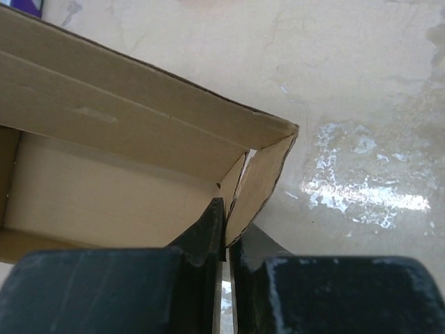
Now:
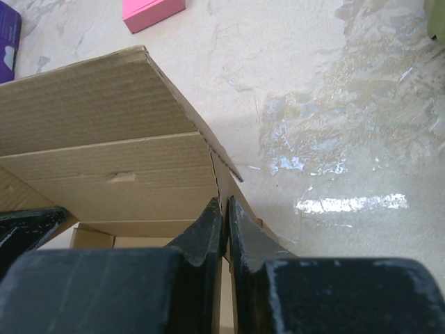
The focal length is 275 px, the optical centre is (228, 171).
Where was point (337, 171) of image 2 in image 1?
[383, 225]
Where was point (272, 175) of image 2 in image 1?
[309, 208]
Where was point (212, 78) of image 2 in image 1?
[262, 78]
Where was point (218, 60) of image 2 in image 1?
[273, 58]
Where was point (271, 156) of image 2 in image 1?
[313, 187]
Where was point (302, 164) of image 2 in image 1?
[345, 206]
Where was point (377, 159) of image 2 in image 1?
[432, 224]
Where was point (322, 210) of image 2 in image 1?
hidden
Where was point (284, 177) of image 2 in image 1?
[323, 214]
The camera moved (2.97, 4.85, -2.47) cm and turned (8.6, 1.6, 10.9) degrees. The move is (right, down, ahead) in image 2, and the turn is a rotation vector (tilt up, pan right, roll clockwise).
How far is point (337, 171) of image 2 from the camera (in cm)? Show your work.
Same point in image 1: (383, 225)
Lens distortion: small
With the camera's turn undone = (383, 225) rotated by (-8.6, -1.6, -10.9) degrees = (389, 237)
Parallax in y = 237 − 171 = 66 px
Pixels from centre = 237 − 171 = 66 px
Depth = (focal length × move down − pixels from centre × move ahead) / parallax = (275 × 4.85 − 66 × (-2.47)) / 66 = (1333.75 − (-163.02)) / 66 = 1496.77 / 66 = 22.7 cm
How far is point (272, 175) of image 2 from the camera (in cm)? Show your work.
Same point in image 1: (309, 208)
Lens distortion: small
With the camera's turn undone = (309, 208) rotated by (-8.6, -1.6, -10.9) degrees = (312, 235)
Parallax in y = 235 − 175 = 60 px
Pixels from centre = 235 − 171 = 64 px
Depth = (focal length × move down − pixels from centre × move ahead) / parallax = (275 × 4.85 − 64 × (-2.47)) / 60 = (1333.75 − (-158.08)) / 60 = 1491.83 / 60 = 24.9 cm
